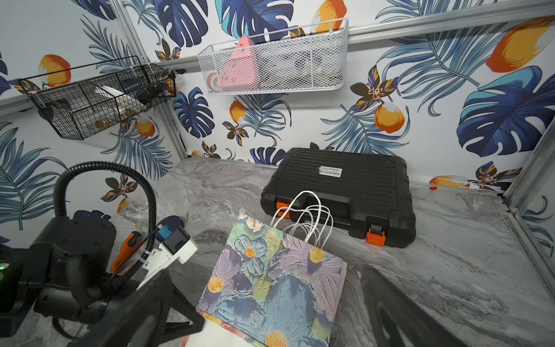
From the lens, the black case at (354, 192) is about 516mm away.
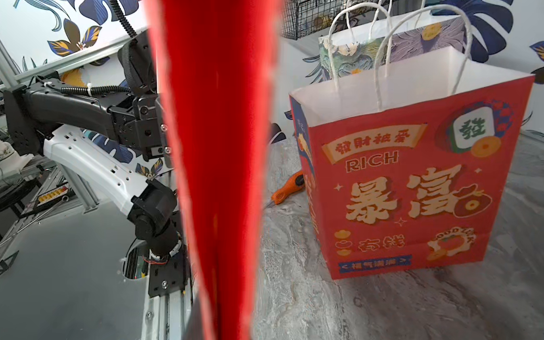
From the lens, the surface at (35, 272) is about 567mm away.
